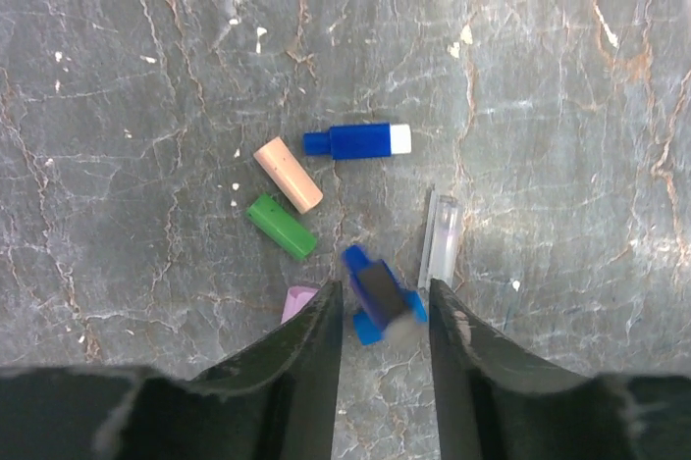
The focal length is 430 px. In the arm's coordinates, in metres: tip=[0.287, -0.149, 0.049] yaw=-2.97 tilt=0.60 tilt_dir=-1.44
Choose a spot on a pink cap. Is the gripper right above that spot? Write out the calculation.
Pink cap: at (296, 293)
Spot straight below the gripper: (384, 262)
Offset right in the picture: about -0.037 m
Offset up in the picture: about -0.013 m
Picture right, in the arm's axes = (cos(yaw), sin(yaw)) = (cos(-2.97), sin(-2.97)) = (-0.985, -0.171)
Picture up, in the arm's axes = (-sin(yaw), cos(yaw)) = (0.171, -0.985)
Move = offset right * picture right + offset up * picture up = -0.037 * (-0.985, -0.171) + (-0.013) * (0.171, -0.985) = (0.034, 0.019) m
Target = tip + move = (0.287, -0.149) + (0.034, 0.019) = (0.321, -0.130) m
Length of the move = sqrt(0.034^2 + 0.019^2) = 0.039 m
Lined up (within 0.02 m)? 0.039 >= 0.02, so no
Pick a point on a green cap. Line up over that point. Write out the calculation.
Green cap: at (267, 215)
Spot straight below the gripper: (384, 262)
Offset right in the picture: about -0.046 m
Offset up in the picture: about 0.021 m
Picture right, in the arm's axes = (cos(yaw), sin(yaw)) = (cos(-2.97), sin(-2.97)) = (-0.985, -0.171)
Picture up, in the arm's axes = (-sin(yaw), cos(yaw)) = (0.171, -0.985)
Move = offset right * picture right + offset up * picture up = -0.046 * (-0.985, -0.171) + 0.021 * (0.171, -0.985) = (0.049, -0.013) m
Target = tip + move = (0.287, -0.149) + (0.049, -0.013) = (0.336, -0.162) m
Length of the move = sqrt(0.049^2 + (-0.013)^2) = 0.051 m
Already lined up (within 0.02 m)? 0.051 >= 0.02, so no
